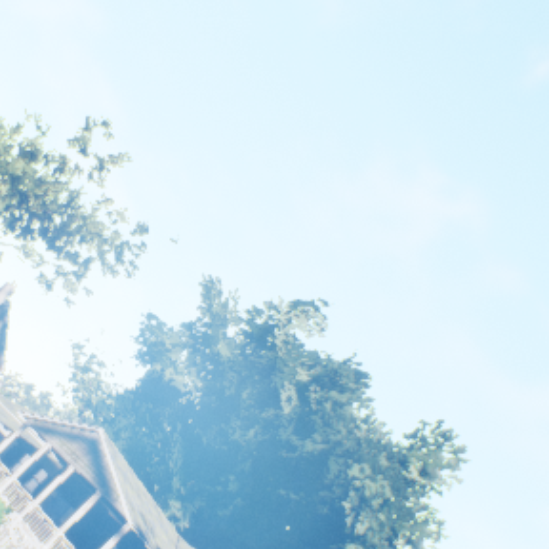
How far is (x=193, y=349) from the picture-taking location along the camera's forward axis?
225 feet

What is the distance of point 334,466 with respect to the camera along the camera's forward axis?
56.6m

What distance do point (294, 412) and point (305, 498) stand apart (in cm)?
898

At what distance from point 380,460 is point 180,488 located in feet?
65.8

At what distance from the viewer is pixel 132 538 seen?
96.6 feet

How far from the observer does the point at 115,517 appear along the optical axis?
30.3m

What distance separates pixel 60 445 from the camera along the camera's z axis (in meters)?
28.9

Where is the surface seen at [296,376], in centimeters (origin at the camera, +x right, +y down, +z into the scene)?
(181, 1071, 6295)

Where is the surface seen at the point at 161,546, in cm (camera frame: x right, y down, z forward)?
(-534, 1291, 2716)

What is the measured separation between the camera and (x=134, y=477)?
98.7ft

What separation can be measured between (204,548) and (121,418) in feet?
54.8

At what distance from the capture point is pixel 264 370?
63618 mm

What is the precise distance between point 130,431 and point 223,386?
11.2 meters

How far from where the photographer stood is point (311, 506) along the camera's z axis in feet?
182

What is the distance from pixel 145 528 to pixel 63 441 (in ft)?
21.9

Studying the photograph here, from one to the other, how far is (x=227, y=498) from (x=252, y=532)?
4.33 metres

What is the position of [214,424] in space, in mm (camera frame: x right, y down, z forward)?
(-6627, 16279, 64039)

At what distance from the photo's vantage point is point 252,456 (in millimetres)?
60913
